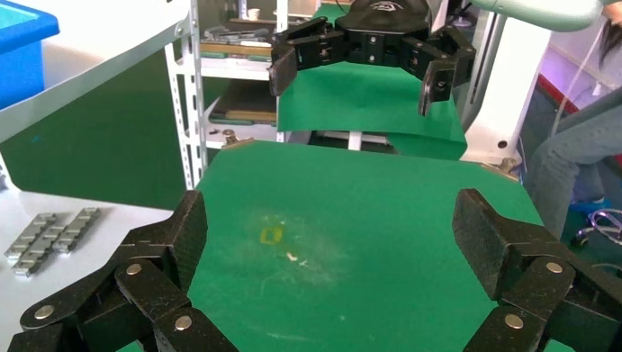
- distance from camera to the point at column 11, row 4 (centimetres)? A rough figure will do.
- Approx. 33 centimetres
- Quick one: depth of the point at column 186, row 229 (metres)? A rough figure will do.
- Approx. 0.13 metres
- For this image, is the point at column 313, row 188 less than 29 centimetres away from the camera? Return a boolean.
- False
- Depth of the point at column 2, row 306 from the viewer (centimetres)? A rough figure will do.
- Approx. 55 centimetres
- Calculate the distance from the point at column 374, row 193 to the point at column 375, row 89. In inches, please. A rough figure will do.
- Approx. 28 inches
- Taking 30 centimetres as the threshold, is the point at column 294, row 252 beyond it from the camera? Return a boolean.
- True
